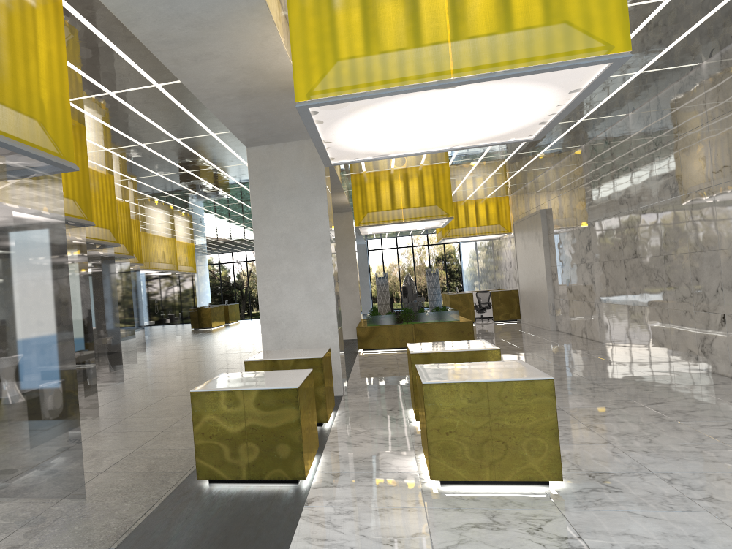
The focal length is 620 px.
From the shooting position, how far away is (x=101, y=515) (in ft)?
20.1

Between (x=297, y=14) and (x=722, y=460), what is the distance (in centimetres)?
674

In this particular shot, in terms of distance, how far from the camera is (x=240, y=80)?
903 cm

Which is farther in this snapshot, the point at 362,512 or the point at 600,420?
the point at 600,420

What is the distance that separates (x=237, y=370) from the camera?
18100 mm

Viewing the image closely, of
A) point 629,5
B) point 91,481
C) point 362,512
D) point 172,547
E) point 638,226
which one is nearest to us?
point 172,547

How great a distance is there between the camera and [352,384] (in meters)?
14.6

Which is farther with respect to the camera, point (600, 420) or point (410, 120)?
point (600, 420)

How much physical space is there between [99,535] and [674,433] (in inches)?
294

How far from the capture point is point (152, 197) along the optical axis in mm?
21121

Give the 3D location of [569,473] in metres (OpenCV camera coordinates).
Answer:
(2.16, 2.20, 7.57)

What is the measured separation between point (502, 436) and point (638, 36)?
7669 mm

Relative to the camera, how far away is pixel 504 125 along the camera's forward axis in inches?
342

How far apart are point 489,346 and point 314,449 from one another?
349 cm

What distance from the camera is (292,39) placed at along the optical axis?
6.49 meters

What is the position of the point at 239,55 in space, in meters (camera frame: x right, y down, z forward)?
(-1.62, -2.87, 8.05)

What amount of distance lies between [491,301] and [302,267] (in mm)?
23113

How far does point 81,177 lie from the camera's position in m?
11.4

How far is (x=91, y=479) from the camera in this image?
7.39 m

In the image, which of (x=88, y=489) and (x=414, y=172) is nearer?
(x=88, y=489)

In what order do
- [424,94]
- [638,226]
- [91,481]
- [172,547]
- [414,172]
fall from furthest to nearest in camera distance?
[414,172] > [638,226] > [91,481] > [424,94] > [172,547]

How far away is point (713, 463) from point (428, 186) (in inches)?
554

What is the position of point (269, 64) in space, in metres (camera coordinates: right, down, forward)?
(-1.31, -2.89, 8.57)
